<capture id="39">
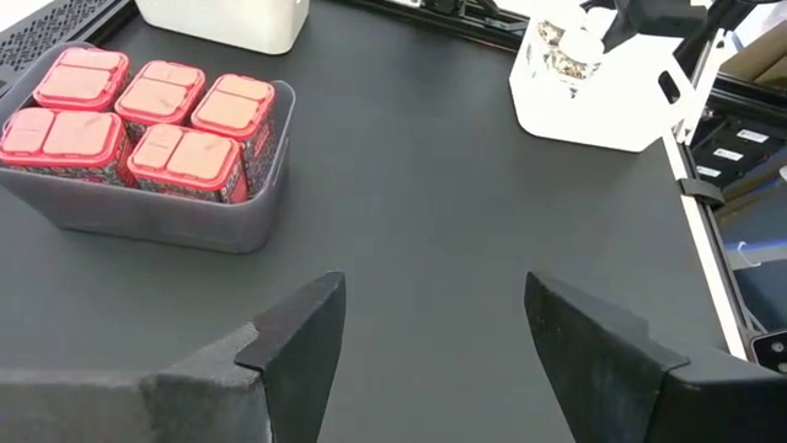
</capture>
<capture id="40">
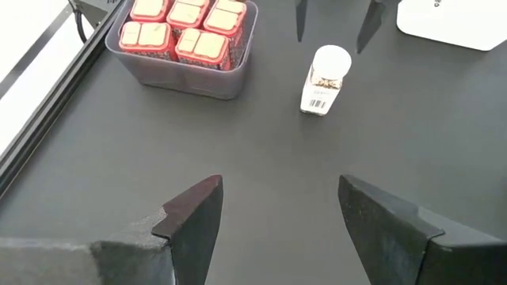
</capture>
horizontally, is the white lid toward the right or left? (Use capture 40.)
right

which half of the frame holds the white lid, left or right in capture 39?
right

